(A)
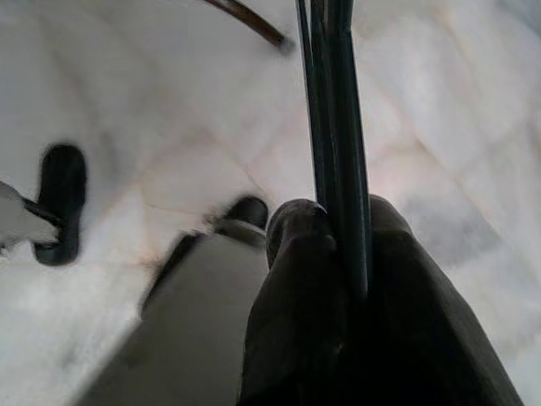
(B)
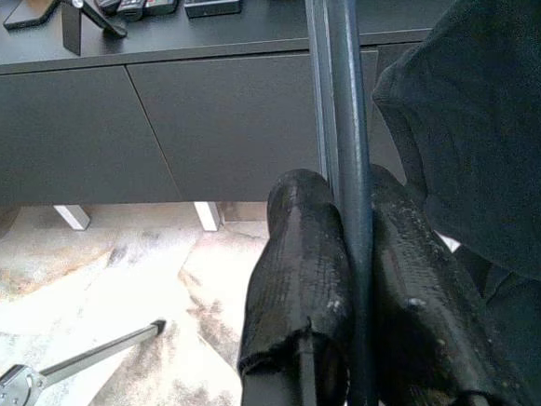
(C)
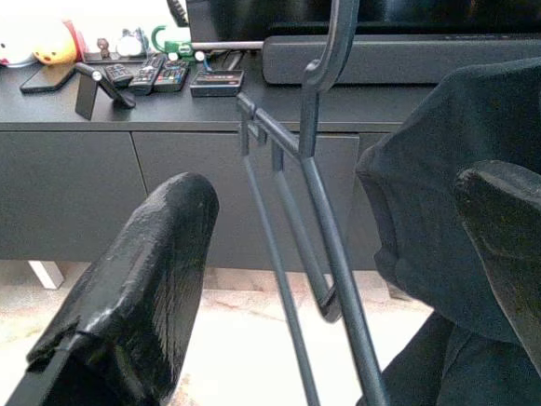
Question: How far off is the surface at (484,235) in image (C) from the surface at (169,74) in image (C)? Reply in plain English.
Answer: Looks like 32.0 inches.

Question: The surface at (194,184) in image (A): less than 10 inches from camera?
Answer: No

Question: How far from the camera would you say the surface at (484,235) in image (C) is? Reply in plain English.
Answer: It's roughly 3.5 inches from the lens.

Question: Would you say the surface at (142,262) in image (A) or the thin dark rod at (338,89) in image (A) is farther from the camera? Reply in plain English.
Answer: The surface at (142,262) in image (A), I'd say.

